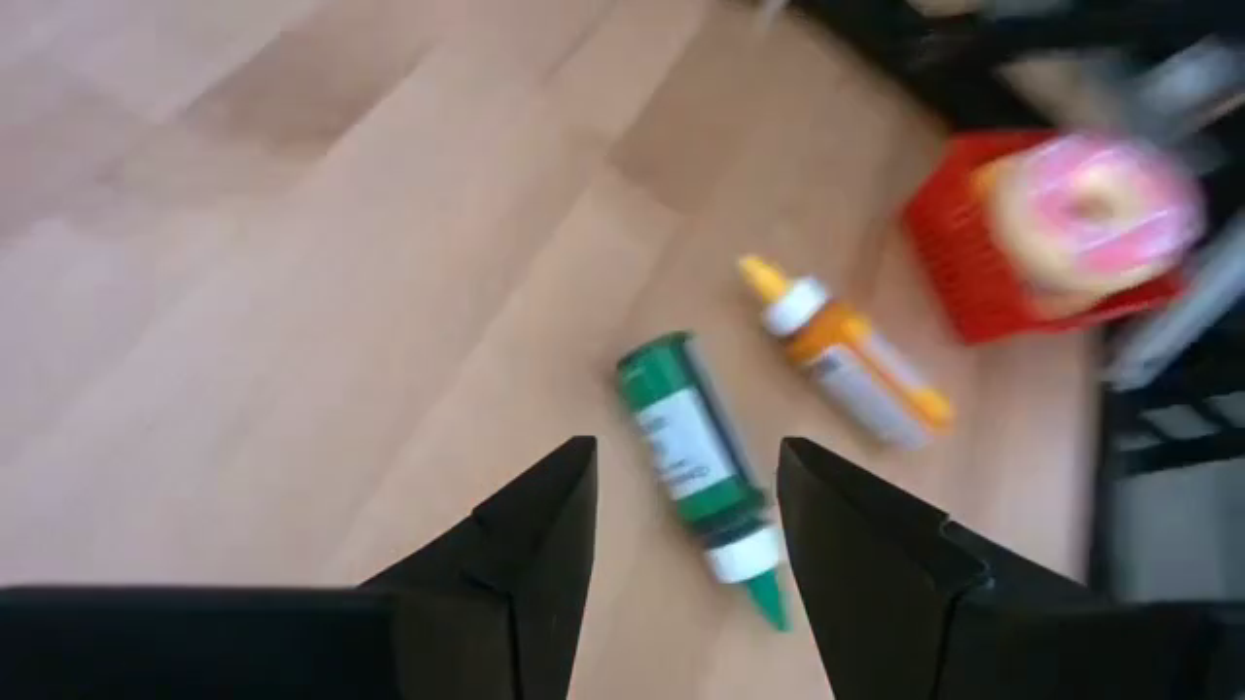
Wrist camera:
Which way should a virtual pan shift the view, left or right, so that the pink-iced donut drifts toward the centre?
right
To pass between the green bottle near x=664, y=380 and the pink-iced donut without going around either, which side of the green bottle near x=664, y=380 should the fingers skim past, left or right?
right
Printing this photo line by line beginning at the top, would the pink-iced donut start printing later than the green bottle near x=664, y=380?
no
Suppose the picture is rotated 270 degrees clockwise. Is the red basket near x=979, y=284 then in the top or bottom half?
top
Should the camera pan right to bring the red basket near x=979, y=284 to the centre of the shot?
yes
